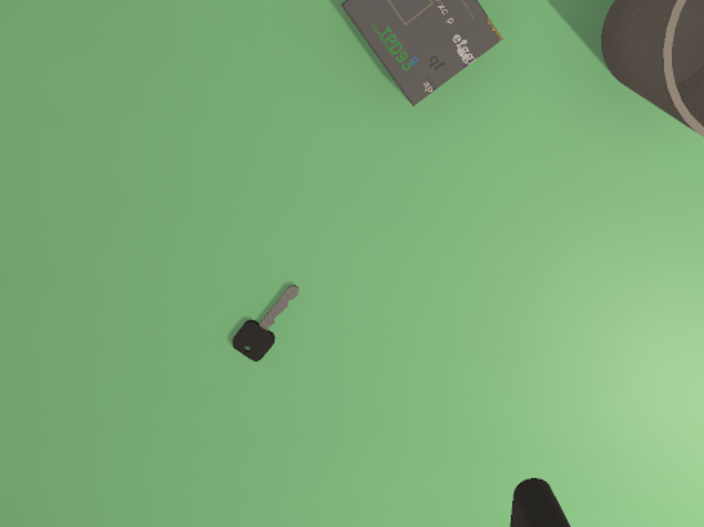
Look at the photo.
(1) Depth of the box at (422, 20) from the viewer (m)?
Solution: 0.378 metres
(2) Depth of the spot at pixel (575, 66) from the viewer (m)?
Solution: 0.407 metres
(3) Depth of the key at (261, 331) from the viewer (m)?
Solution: 0.445 metres
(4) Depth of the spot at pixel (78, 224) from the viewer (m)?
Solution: 0.427 metres
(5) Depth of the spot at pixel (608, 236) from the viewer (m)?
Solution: 0.435 metres
